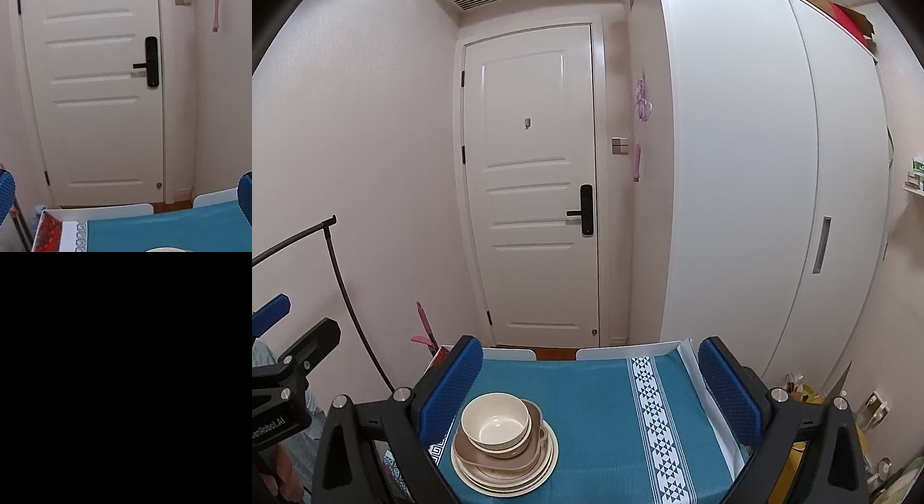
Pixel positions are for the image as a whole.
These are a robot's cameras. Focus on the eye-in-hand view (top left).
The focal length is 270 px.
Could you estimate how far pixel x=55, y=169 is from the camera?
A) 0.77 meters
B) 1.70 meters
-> B)
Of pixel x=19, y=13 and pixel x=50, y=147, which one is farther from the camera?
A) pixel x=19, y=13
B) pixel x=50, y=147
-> B)
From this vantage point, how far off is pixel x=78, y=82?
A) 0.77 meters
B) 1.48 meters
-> B)
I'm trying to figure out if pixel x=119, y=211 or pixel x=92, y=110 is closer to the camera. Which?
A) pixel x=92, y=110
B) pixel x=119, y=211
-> B)
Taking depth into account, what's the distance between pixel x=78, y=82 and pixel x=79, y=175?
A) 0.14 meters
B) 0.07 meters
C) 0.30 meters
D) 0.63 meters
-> D)
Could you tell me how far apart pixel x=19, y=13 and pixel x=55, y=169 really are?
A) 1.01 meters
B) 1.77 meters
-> A)
